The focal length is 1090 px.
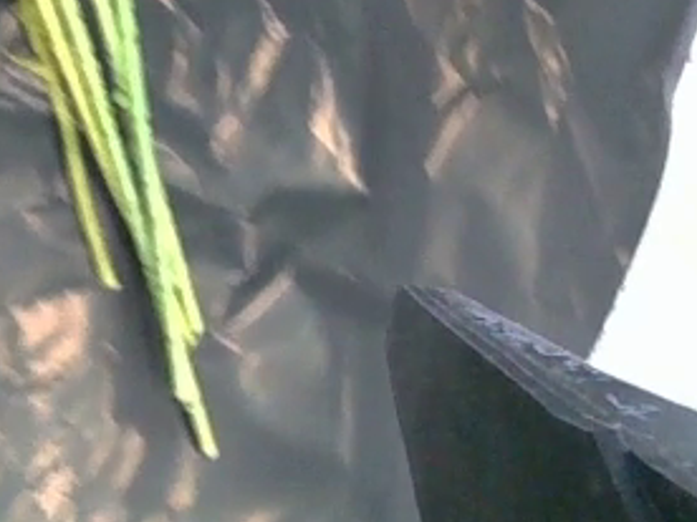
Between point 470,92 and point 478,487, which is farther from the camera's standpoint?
point 470,92

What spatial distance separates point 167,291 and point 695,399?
0.313 meters

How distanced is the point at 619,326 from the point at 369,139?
17.2 centimetres

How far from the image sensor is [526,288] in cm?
49.6

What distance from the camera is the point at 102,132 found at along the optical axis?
34.5 centimetres

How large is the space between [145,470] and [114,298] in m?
0.062

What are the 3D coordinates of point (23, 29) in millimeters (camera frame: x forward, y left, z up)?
(332, 103, 74)

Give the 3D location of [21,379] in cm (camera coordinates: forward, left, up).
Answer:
(34.5, 10.6, -3.9)

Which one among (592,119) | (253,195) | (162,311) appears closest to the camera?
(162,311)

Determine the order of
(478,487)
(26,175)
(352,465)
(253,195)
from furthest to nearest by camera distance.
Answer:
(352,465) → (253,195) → (26,175) → (478,487)

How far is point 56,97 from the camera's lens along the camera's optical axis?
339 millimetres

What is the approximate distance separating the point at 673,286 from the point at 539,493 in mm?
471

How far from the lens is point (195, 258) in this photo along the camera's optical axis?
0.385m

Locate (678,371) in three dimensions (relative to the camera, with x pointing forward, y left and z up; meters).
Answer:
(0.570, -0.152, -0.052)

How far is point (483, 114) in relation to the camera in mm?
470

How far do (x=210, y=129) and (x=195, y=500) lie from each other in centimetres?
13.3

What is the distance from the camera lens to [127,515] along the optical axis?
1.237 feet

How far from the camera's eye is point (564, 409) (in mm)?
104

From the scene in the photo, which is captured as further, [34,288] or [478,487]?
[34,288]

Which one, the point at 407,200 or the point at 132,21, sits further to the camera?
the point at 407,200

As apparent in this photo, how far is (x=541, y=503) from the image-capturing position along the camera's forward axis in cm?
10.8

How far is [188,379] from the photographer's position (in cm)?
37.9

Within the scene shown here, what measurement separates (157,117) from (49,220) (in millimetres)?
54
